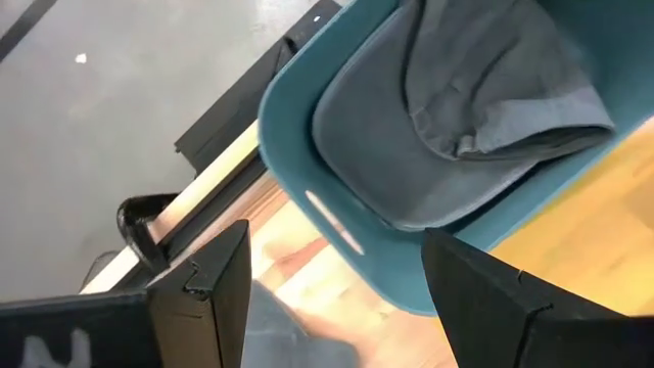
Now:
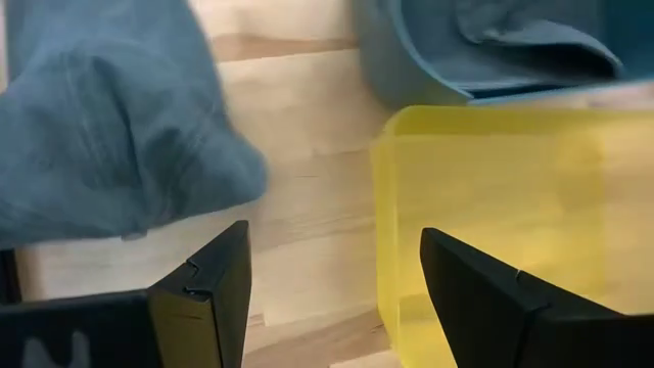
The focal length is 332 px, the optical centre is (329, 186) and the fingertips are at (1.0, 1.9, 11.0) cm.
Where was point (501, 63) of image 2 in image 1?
[492, 161]
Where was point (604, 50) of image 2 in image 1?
[584, 121]
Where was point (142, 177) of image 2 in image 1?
out of view
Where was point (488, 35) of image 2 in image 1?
[462, 151]
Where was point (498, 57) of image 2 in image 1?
[485, 158]
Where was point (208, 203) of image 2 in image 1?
out of view
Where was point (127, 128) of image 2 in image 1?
out of view
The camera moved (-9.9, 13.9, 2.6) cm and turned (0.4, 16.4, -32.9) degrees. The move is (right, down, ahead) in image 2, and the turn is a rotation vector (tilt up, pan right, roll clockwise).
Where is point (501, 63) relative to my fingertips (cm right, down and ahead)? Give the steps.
Same point in image 1: (492, 161)
Lens distortion: small
Without the rotation = (492, 161) rotated by (-0.4, -16.4, 32.9) degrees = (379, 225)
Parallax in y = 225 - 63 = 162 px
Pixels from centre = 225 - 186 = 39 px
Depth = (focal length · move down - pixels from centre · move ahead) / parallax = (332 · 13.9 - 39 · 2.6) / 162 = (4614.8 - 101.4) / 162 = 4513.4 / 162 = 27.9 cm
Right of the camera = (x - centre x) · depth / focal length = (501 - 329) · 27.9 / 332 = 14.5 cm
Down from the camera = (y - centre y) · depth / focal length = (63 - 186) · 27.9 / 332 = -10.3 cm
From the fingertips = (right, down, depth) - fingertips = (14.5, -10.3, 27.9) - (1.0, 1.9, 11.0) = (13.5, -12.2, 16.9) cm
Between the fingers? no
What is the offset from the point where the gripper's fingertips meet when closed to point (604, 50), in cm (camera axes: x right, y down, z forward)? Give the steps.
Same point in image 1: (584, 121)
Lens distortion: small
Without the rotation = (584, 121) rotated by (-0.4, -16.4, 32.9) degrees = (456, 235)
Parallax in y = 235 - 50 = 185 px
Pixels from centre = 235 - 186 = 49 px
Depth = (focal length · move down - pixels from centre · move ahead) / parallax = (332 · 13.9 - 49 · 2.6) / 185 = (4614.8 - 127.4) / 185 = 4487.4 / 185 = 24.3 cm
Right of the camera ≈ 20.4 cm
Down from the camera ≈ -10.1 cm
From the fingertips = (right, down, depth) - fingertips = (20.4, -10.1, 24.3) - (1.0, 1.9, 11.0) = (19.4, -12.0, 13.3) cm
Between the fingers? no
